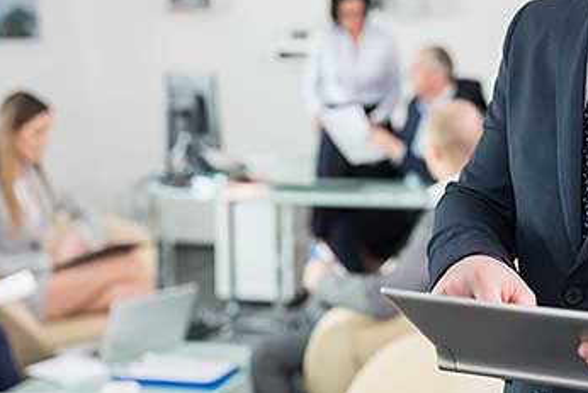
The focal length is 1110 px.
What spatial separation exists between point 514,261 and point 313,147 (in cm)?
629

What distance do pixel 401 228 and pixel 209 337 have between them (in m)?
1.15

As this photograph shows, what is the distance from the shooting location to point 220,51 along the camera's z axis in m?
7.71

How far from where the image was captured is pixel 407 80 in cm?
709

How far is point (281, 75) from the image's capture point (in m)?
7.56

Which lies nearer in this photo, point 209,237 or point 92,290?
point 92,290

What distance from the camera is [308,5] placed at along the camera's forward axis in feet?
24.4

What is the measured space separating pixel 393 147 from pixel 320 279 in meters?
2.24

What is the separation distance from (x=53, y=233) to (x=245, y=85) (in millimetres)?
2817

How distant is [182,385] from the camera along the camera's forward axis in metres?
3.57

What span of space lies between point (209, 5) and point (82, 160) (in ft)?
4.60

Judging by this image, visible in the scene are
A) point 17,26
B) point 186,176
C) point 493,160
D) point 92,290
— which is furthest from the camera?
point 17,26

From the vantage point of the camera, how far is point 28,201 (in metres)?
4.85

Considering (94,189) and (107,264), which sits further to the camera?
(94,189)

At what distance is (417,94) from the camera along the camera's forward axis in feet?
18.5

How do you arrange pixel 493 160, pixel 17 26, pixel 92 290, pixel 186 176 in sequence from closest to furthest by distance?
pixel 493 160
pixel 92 290
pixel 186 176
pixel 17 26

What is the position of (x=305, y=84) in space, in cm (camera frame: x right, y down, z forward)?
(7, -69, 686)

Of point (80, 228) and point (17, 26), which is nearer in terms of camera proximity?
point (80, 228)

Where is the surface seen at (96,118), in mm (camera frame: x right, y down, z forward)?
(-1396, -560, 8034)

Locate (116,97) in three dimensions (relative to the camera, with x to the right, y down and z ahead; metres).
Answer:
(-1.25, -0.70, 7.98)

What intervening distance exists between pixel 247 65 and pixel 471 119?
14.9 ft

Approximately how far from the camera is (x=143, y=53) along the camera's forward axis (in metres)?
7.92

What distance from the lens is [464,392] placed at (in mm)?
2475
